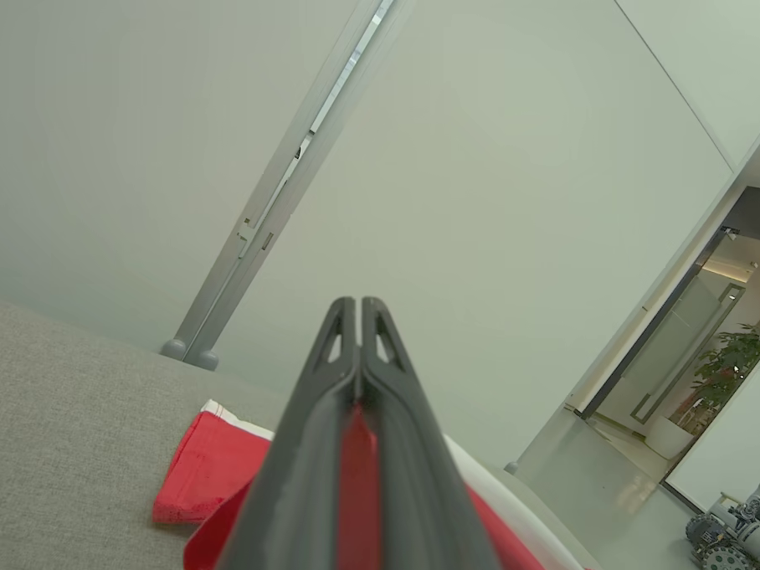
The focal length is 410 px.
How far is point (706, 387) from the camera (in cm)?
369.7
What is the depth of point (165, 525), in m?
0.27
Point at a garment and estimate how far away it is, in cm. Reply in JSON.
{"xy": [223, 449], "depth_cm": 35.2}
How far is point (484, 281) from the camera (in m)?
0.93
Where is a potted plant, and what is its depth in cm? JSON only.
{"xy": [729, 361], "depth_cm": 358.9}
